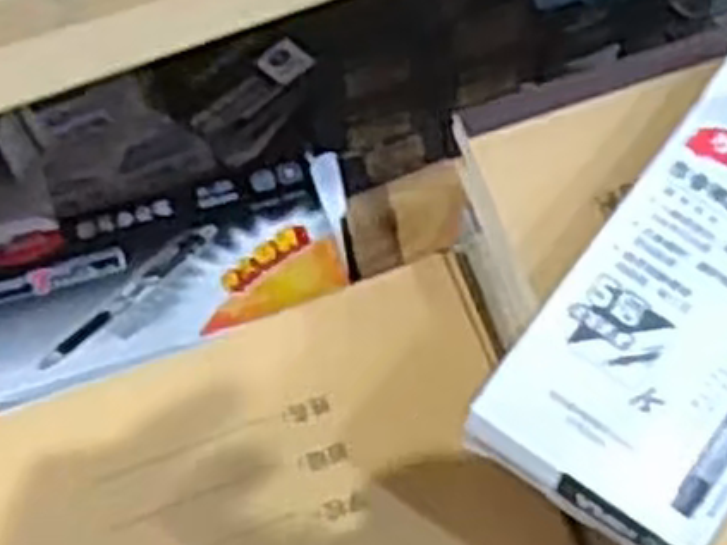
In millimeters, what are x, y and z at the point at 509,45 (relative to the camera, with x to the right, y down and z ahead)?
(65, -102, 574)

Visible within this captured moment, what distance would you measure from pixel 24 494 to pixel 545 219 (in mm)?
173

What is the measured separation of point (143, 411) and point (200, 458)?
2.4 cm

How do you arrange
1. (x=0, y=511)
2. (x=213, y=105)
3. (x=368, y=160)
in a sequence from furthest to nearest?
(x=368, y=160) → (x=213, y=105) → (x=0, y=511)

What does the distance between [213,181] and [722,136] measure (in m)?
0.294

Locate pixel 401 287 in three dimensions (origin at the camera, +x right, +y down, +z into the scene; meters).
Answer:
(0.012, 0.005, 0.418)

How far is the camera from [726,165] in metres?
0.344

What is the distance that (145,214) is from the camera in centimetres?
58.4

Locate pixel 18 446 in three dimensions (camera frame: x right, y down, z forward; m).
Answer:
(-0.102, 0.051, 0.403)

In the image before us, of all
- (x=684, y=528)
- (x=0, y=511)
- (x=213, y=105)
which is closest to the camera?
(x=684, y=528)

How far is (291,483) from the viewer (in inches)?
15.59

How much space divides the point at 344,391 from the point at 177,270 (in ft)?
0.598

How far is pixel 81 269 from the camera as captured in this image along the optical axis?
0.572 metres

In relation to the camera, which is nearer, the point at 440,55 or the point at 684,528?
the point at 684,528

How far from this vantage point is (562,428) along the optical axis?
1.038 feet

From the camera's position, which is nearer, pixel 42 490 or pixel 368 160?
pixel 42 490

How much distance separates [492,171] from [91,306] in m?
0.248

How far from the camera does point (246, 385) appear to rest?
1.343 feet

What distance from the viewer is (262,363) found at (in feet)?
1.353

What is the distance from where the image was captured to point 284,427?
0.403m

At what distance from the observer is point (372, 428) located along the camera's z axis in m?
0.402

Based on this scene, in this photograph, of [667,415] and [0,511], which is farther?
[0,511]

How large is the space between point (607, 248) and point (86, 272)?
29.7cm
